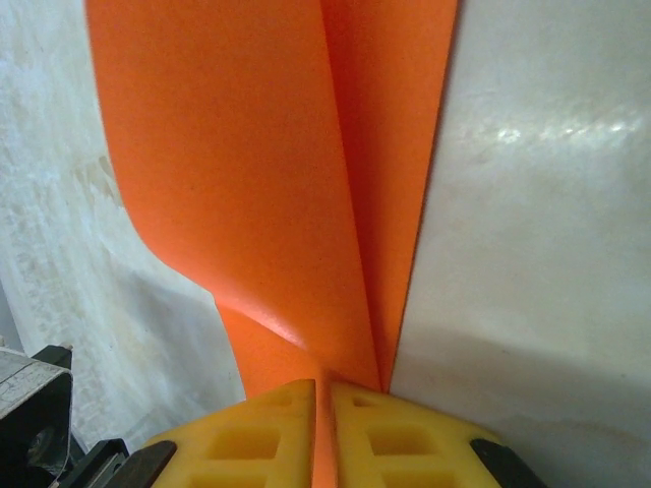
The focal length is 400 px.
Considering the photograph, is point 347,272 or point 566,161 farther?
point 347,272

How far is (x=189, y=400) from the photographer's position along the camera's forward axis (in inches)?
6.38

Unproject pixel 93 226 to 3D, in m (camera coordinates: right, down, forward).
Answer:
(-0.110, -0.010, 0.188)

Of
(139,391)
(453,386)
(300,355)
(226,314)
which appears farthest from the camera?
(139,391)

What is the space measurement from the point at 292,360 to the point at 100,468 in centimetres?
12.7

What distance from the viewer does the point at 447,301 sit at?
66 mm

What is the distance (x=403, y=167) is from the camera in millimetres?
62

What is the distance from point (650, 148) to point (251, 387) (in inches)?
4.06

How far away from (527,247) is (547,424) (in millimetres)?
28

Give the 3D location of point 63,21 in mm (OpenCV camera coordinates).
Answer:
(-97, -84, 146)

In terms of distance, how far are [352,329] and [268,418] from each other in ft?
0.073

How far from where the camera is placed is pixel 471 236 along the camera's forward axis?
0.198 ft

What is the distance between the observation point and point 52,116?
0.612ft

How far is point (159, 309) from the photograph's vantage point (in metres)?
0.158

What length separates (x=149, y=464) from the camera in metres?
0.058

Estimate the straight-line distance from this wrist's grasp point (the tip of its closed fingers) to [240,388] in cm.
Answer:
4.5

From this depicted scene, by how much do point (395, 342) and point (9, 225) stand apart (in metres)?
0.417

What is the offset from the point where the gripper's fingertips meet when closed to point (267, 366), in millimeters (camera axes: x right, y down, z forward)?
(-16, -4, 11)

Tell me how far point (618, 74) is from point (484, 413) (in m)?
0.053

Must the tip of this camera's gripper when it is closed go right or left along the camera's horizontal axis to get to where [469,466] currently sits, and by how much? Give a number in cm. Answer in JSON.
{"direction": "right", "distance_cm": 2.0}

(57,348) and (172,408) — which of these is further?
(172,408)

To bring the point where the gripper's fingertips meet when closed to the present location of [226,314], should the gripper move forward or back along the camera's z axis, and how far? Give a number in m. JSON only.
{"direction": "forward", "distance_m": 0.019}

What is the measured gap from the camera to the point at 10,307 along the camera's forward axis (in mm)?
551

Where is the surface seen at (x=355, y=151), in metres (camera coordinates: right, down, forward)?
(0.005, -0.016, 0.065)

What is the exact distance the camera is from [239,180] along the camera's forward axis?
7.6 centimetres

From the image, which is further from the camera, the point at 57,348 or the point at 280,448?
the point at 57,348

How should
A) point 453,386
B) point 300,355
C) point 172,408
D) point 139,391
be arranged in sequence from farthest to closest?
point 139,391, point 172,408, point 300,355, point 453,386
